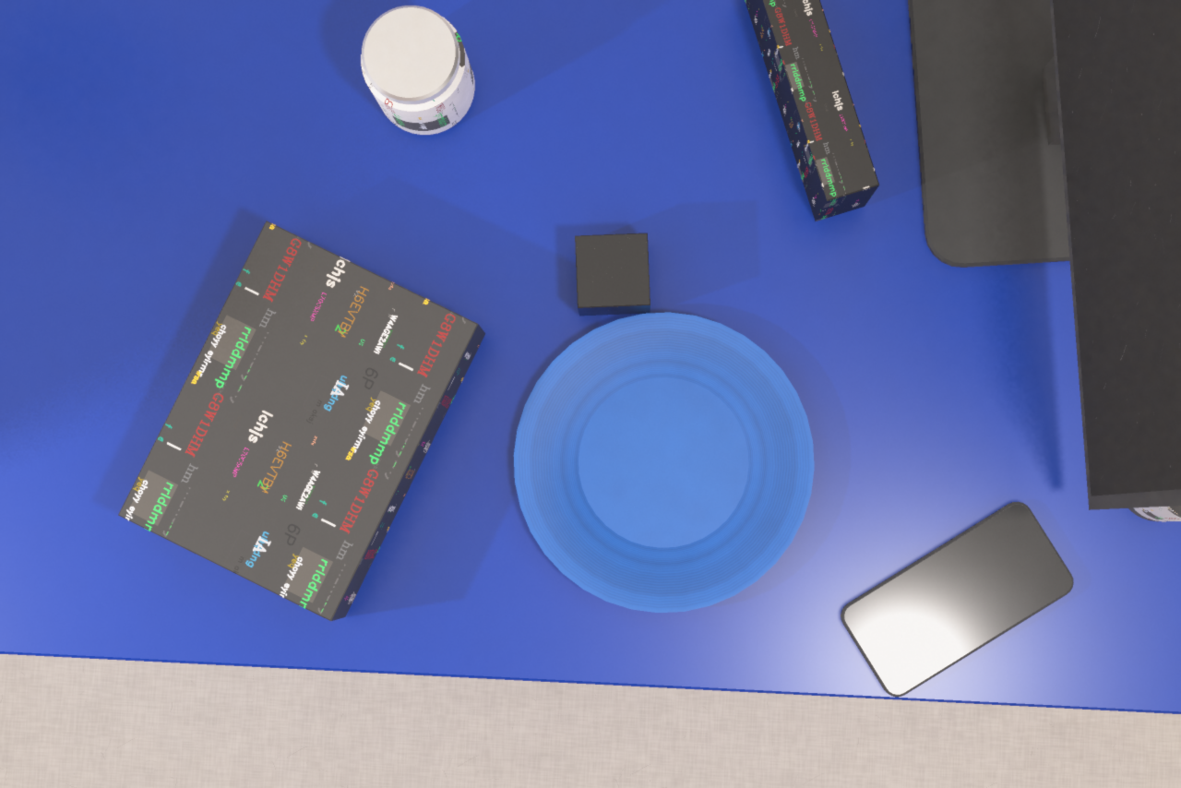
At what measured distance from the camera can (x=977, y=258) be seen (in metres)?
1.382

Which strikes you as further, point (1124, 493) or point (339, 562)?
point (339, 562)

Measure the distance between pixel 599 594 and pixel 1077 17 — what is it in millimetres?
501

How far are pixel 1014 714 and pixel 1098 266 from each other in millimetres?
1181

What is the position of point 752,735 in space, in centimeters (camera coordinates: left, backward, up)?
(-19.1, -230.0, -40.3)

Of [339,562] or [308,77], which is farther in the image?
[308,77]

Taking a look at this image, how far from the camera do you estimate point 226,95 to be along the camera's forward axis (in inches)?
55.61

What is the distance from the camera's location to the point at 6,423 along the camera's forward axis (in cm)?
140.0

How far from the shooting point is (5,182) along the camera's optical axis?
141.2cm

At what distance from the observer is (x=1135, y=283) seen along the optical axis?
113.6cm

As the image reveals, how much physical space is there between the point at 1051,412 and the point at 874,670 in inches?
8.72

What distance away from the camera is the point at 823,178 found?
130.9 centimetres

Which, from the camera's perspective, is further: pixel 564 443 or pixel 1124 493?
pixel 564 443

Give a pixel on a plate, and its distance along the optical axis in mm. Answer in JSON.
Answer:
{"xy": [663, 462], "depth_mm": 1383}

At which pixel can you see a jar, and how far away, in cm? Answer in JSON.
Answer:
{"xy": [417, 69], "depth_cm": 130.4}

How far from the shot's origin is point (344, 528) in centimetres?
132.1

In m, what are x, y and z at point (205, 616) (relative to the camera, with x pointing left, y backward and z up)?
(0.274, -1.386, -0.158)

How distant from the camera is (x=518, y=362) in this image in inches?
54.88

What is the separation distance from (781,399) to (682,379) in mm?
72
